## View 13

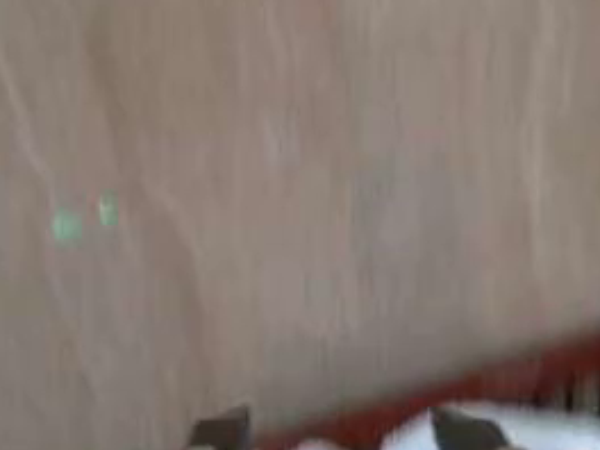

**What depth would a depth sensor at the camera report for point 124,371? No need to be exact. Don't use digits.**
Thirty-six centimetres.

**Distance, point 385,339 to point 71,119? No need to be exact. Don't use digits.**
Seventeen centimetres.

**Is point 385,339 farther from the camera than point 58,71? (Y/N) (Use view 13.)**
Y.

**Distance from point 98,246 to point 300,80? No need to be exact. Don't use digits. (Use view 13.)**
Eleven centimetres.

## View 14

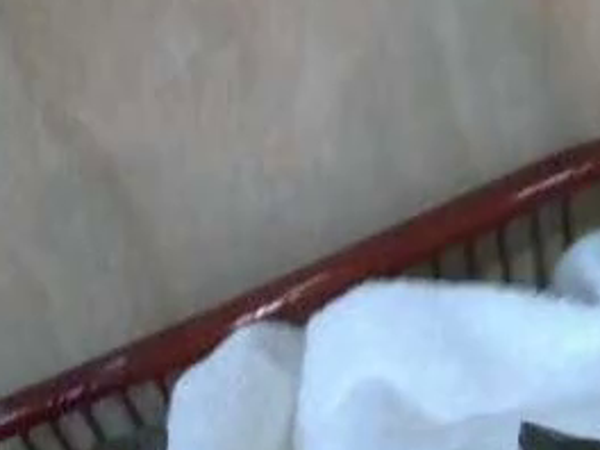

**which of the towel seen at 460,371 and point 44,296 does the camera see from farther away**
Point 44,296.

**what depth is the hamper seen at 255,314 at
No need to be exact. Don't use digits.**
Thirty-eight centimetres.

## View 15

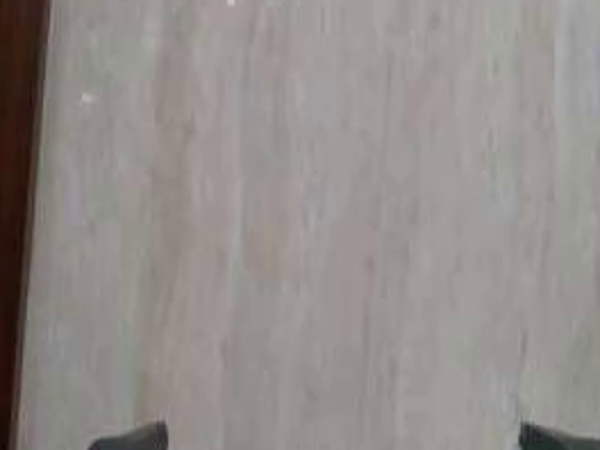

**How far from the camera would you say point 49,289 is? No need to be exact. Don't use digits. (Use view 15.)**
Fifty-three centimetres.

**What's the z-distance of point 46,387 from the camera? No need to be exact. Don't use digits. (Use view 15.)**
Fifty-three centimetres.

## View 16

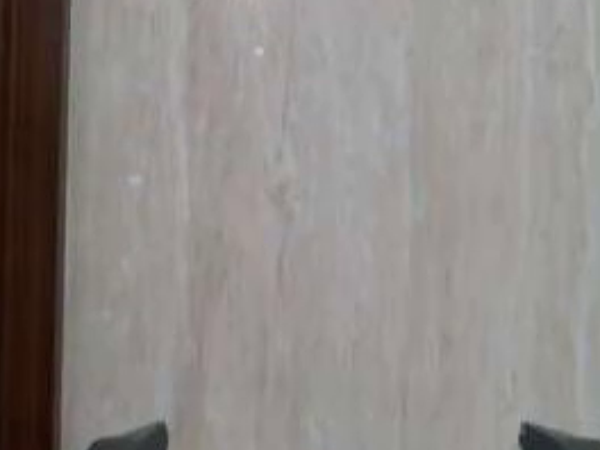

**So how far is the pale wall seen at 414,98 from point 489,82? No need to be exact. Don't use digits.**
Six centimetres.

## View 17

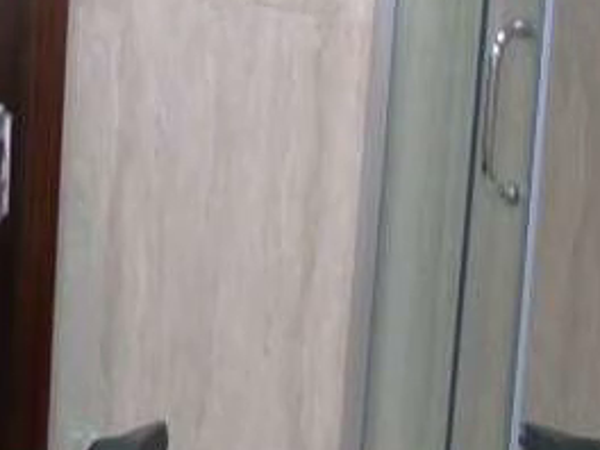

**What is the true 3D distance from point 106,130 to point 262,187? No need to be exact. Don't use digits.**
Twenty-seven centimetres.

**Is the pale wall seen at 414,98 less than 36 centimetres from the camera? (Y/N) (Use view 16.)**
N.

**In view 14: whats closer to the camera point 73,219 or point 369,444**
Point 369,444.

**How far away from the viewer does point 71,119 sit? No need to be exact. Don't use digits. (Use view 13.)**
Thirty-two centimetres.

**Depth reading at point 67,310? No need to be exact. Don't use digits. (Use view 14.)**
Forty centimetres.

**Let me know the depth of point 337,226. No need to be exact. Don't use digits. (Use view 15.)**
Fifty-four centimetres.

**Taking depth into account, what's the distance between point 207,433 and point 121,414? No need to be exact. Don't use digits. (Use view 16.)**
Six centimetres.

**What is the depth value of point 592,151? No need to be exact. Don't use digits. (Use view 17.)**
One hundred thirty-eight centimetres.

